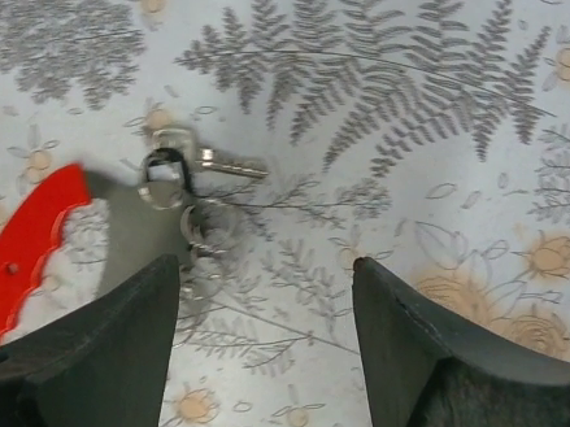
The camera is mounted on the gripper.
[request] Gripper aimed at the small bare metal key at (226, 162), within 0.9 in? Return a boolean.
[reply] False
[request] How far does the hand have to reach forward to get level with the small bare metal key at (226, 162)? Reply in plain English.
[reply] Looks like 3.1 in.
